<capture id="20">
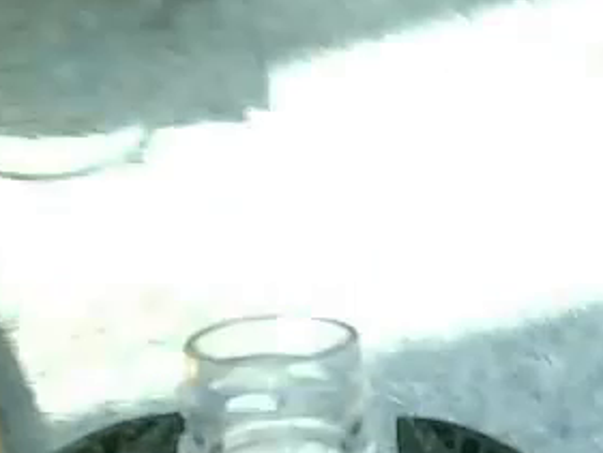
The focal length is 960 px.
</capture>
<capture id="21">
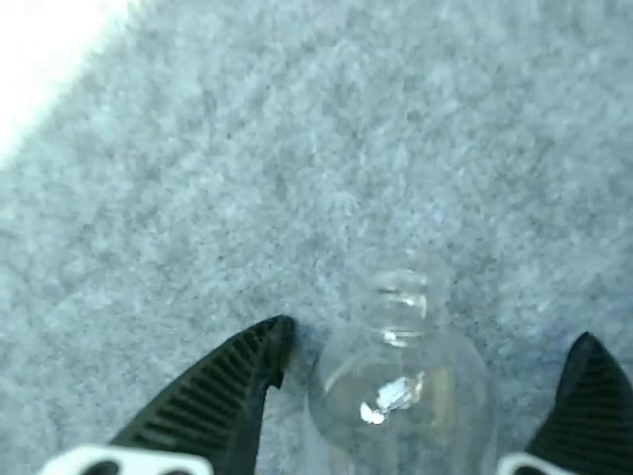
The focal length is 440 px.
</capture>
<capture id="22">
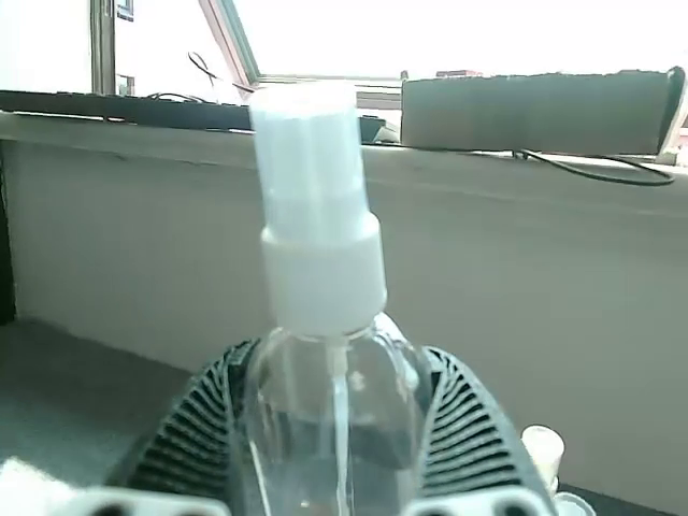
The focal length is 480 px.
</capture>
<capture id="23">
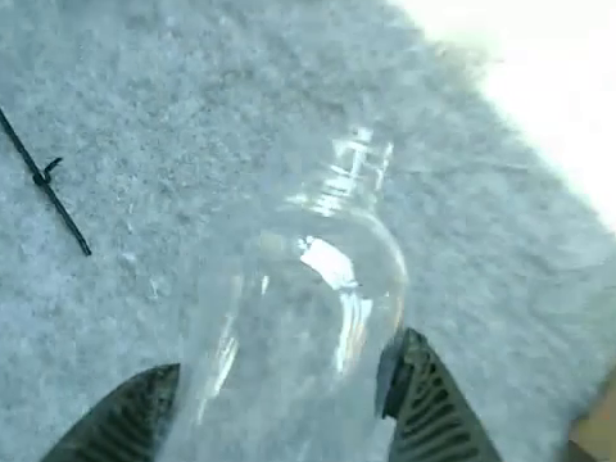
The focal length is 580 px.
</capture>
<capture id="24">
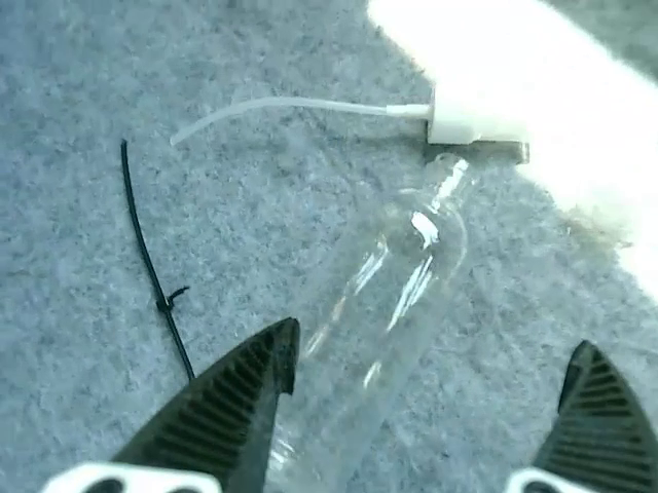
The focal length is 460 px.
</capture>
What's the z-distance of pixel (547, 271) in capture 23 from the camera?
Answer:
Along the camera's viewing axis, pixel (547, 271) in capture 23 is 215 millimetres out.
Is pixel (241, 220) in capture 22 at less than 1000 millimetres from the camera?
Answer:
yes
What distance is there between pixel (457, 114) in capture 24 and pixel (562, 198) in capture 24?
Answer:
Pixel (457, 114) in capture 24 and pixel (562, 198) in capture 24 are 50 millimetres apart.
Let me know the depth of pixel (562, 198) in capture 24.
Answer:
Pixel (562, 198) in capture 24 has a depth from the camera of 171 millimetres.
